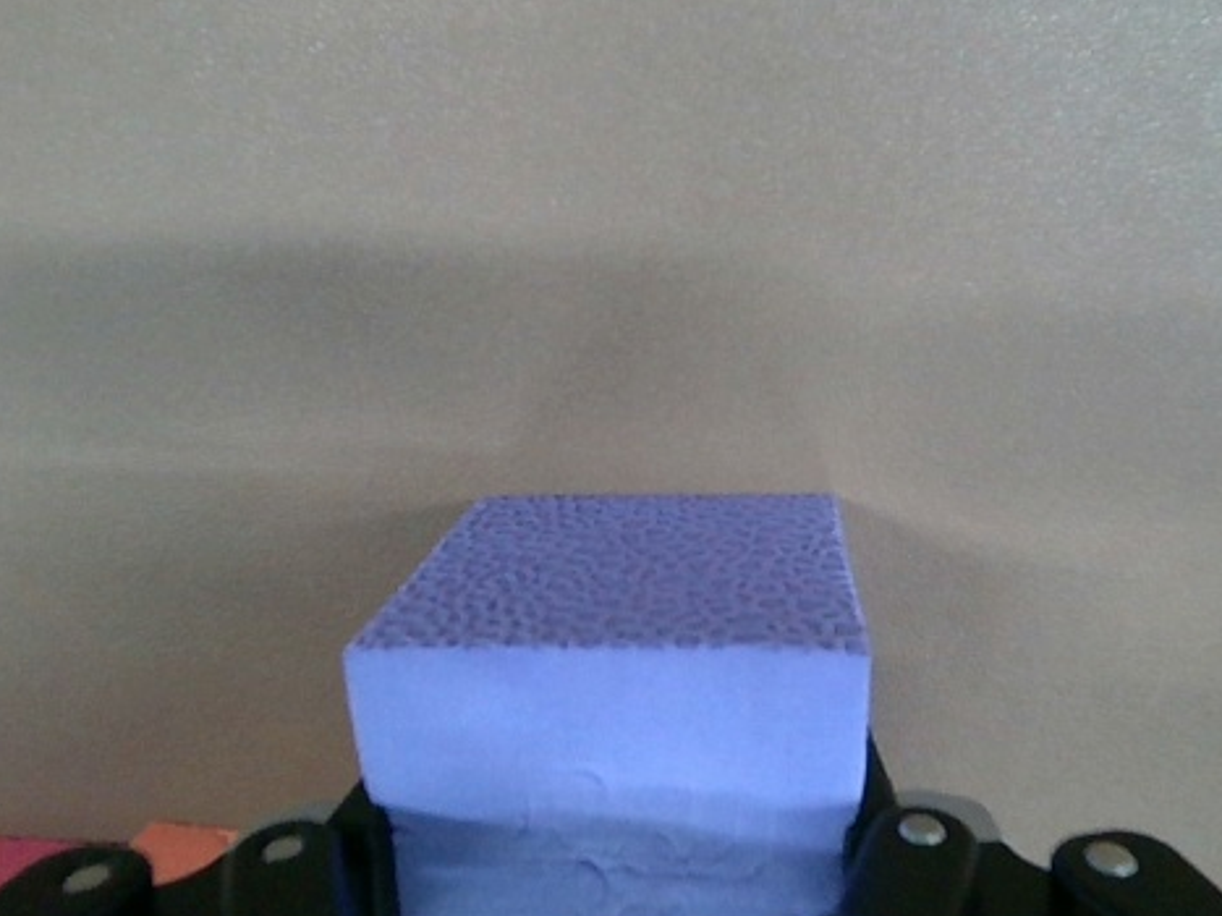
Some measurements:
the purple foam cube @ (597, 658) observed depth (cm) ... 11.1
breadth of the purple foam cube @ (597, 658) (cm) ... 5.8
